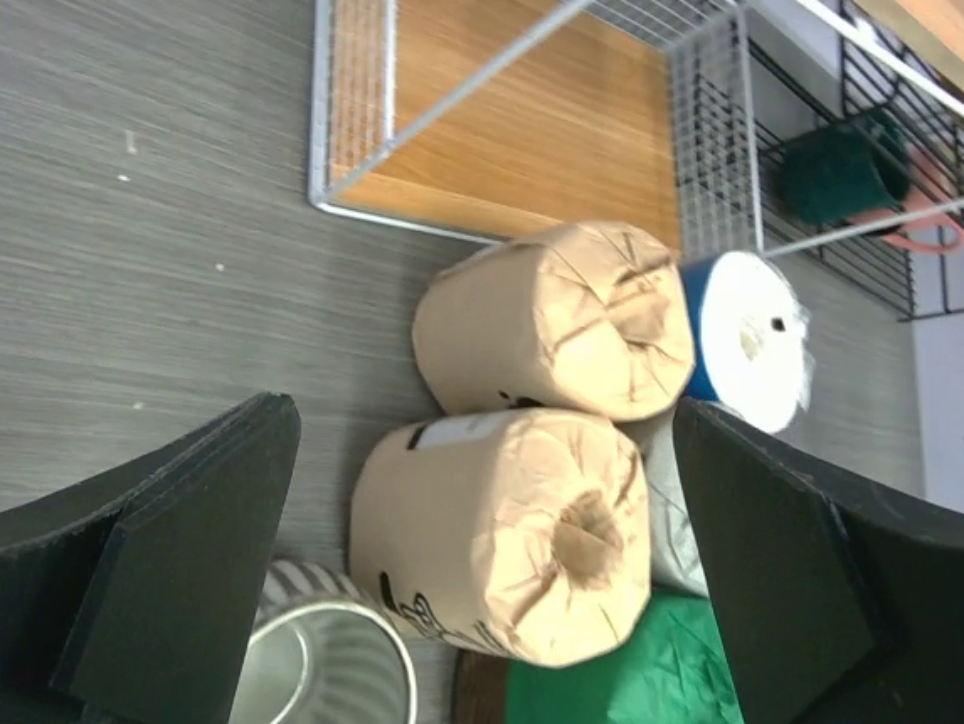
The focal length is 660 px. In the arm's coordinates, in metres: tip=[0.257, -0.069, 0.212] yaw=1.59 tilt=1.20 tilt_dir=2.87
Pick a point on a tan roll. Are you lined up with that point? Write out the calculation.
Tan roll: at (502, 522)
Where the gripper would land, going straight down: (225, 441)
Offset right in the image ~ 0.069 m
Offset up in the image ~ -0.032 m
Image right, in the arm's axes = (cos(yaw), sin(yaw)) = (cos(1.59), sin(1.59)) = (-0.019, 1.000)
Image up, in the arm's axes = (-sin(yaw), cos(yaw)) = (-1.000, -0.019)
Move = offset right * image right + offset up * image up = 0.069 * (-0.019, 1.000) + (-0.032) * (-1.000, -0.019) = (0.031, 0.070) m
New position = tip + move = (0.257, -0.069) + (0.031, 0.070) = (0.288, 0.001) m
Length of the move = sqrt(0.031**2 + 0.070**2) = 0.077 m
Lined up (within 0.02 m)? 0.077 >= 0.02, so no
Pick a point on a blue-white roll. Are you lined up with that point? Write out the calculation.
Blue-white roll: at (749, 319)
Where the gripper would land, going straight down: (225, 441)
Offset right in the image ~ 0.262 m
Offset up in the image ~ 0.075 m
Image right, in the arm's axes = (cos(yaw), sin(yaw)) = (cos(1.59), sin(1.59)) = (-0.019, 1.000)
Image up, in the arm's axes = (-sin(yaw), cos(yaw)) = (-1.000, -0.019)
Move = offset right * image right + offset up * image up = 0.262 * (-0.019, 1.000) + 0.075 * (-1.000, -0.019) = (-0.080, 0.261) m
New position = tip + move = (0.257, -0.069) + (-0.080, 0.261) = (0.177, 0.192) m
Length of the move = sqrt((-0.080)**2 + 0.261**2) = 0.273 m
Lined up (within 0.02 m)? 0.273 >= 0.02, so no
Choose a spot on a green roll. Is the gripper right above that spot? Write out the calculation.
Green roll: at (667, 677)
Where the gripper would land, going straight down: (225, 441)
Offset right in the image ~ 0.154 m
Offset up in the image ~ -0.099 m
Image right, in the arm's axes = (cos(yaw), sin(yaw)) = (cos(1.59), sin(1.59)) = (-0.019, 1.000)
Image up, in the arm's axes = (-sin(yaw), cos(yaw)) = (-1.000, -0.019)
Move = offset right * image right + offset up * image up = 0.154 * (-0.019, 1.000) + (-0.099) * (-1.000, -0.019) = (0.096, 0.156) m
New position = tip + move = (0.257, -0.069) + (0.096, 0.156) = (0.353, 0.087) m
Length of the move = sqrt(0.096**2 + 0.156**2) = 0.183 m
Lined up (within 0.02 m)? 0.183 >= 0.02, so no
